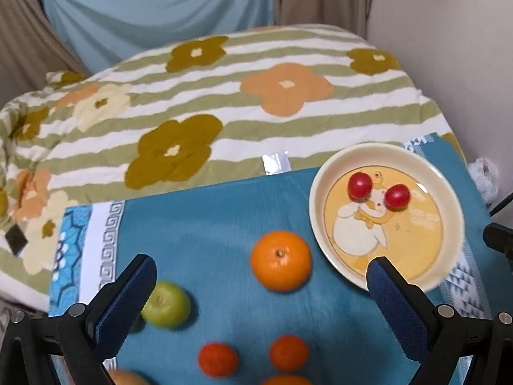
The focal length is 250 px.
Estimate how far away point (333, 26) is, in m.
1.102
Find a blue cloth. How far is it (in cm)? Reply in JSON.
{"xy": [207, 221], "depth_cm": 30.2}
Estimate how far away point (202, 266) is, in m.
0.268
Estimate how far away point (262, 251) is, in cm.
22.8
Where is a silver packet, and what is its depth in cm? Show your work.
Pixel: (276, 163)
Opposite edges: (263, 165), (289, 161)
Span in pixels = √((289 - 263)² + (165 - 161)²) = 26 px
True span ≈ 6.1 cm
Distance from the camera = focal length × true span / span in pixels = 250 × 6.1 / 26 = 58.7 cm
